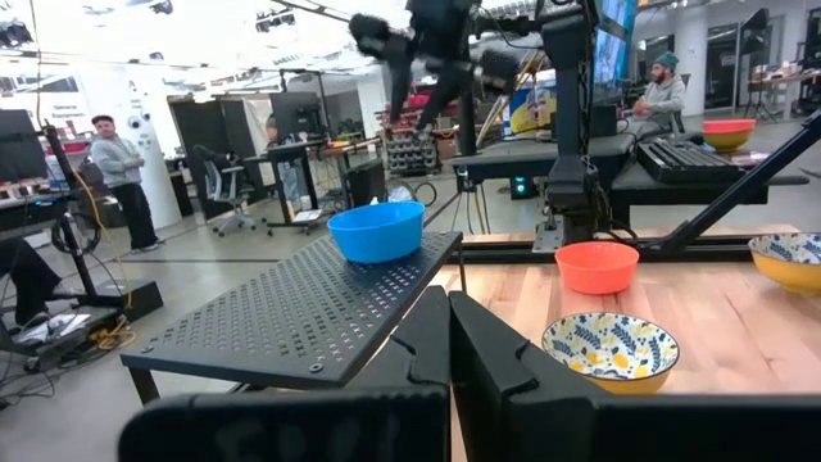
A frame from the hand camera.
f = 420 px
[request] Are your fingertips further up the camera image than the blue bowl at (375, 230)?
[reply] no
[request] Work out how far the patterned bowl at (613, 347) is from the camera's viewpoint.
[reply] ~39.7 centimeters
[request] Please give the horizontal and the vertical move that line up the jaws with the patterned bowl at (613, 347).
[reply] 18.1 centimeters to the right; 18.2 centimeters down
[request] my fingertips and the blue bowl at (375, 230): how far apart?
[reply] ~33.8 centimeters
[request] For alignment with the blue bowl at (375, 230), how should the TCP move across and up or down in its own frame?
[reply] 5.3 centimeters to the left; 9.2 centimeters down
